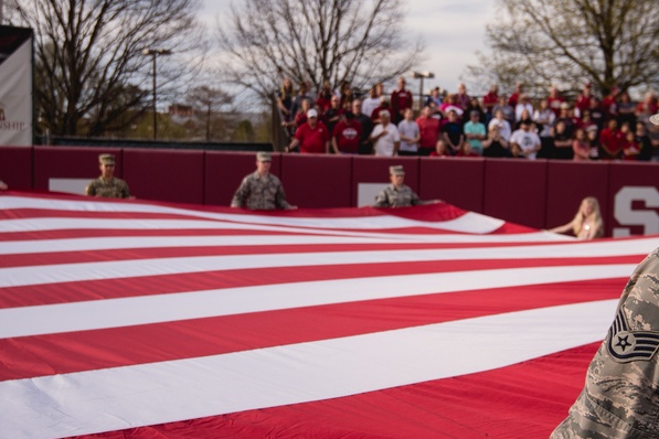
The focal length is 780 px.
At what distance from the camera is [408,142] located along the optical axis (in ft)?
42.0

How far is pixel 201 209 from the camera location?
689 centimetres

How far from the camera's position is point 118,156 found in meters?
10.2

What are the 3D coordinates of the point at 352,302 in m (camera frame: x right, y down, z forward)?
(0.12, 0.42, 3.90)

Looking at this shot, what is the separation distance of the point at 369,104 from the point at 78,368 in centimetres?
1146

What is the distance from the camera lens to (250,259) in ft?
16.3

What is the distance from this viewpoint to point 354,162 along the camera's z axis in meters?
11.2

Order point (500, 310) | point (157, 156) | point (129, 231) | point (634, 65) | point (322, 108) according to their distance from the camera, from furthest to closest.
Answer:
point (634, 65)
point (322, 108)
point (157, 156)
point (129, 231)
point (500, 310)

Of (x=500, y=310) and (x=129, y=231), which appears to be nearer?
(x=500, y=310)

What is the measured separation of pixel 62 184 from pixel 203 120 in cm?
2123

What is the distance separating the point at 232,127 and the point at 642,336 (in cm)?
3039

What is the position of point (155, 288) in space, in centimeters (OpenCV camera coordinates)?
(-91, 36, 410)

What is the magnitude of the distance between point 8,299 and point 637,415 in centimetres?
315

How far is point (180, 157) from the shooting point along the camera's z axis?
10.6m

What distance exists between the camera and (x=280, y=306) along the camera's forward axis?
3.79 m

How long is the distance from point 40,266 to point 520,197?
862 cm

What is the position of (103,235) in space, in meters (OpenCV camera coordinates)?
(-1.54, 0.11, 5.39)

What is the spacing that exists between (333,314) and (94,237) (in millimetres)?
2304

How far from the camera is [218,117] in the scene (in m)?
30.8

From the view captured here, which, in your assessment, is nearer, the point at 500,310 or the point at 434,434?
the point at 434,434

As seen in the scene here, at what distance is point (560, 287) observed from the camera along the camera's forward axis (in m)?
4.35

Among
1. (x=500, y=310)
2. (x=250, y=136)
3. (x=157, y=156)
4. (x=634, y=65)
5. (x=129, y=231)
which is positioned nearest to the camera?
(x=500, y=310)

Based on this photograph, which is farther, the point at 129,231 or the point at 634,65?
the point at 634,65
